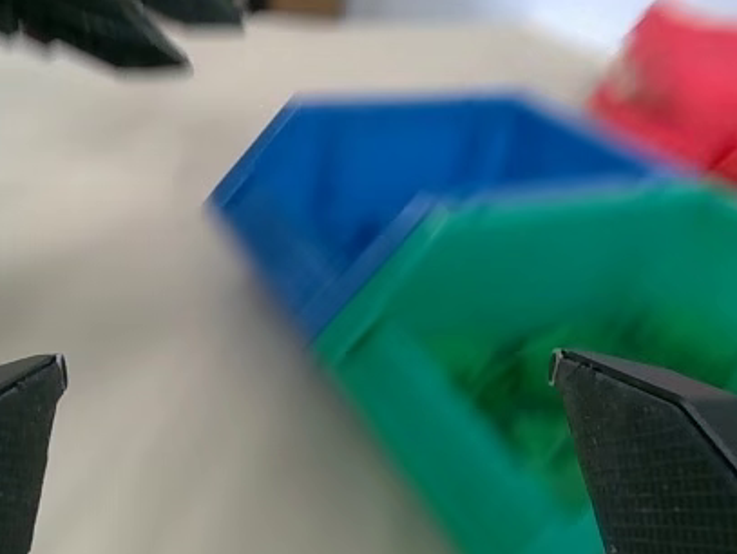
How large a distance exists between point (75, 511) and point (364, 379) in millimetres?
105

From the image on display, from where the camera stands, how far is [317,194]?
1.154 feet

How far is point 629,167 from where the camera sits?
334mm

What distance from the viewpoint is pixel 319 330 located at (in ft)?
0.838

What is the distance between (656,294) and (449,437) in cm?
14.5

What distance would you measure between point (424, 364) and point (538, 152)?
0.610 feet

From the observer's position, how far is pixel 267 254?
0.956 feet

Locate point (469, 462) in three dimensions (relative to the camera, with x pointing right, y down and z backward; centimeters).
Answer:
(3.0, 5.5, -21.4)

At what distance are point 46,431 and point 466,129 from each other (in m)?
0.327

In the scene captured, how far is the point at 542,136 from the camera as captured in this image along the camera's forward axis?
1.229ft

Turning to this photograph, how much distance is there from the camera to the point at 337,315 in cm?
25.3

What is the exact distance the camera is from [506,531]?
0.650ft

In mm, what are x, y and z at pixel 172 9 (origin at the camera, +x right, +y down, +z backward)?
(-95, -129, -344)

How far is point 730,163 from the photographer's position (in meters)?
0.530

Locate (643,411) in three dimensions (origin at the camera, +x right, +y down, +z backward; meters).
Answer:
(0.031, 0.015, -0.084)

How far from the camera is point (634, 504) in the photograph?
0.277 ft
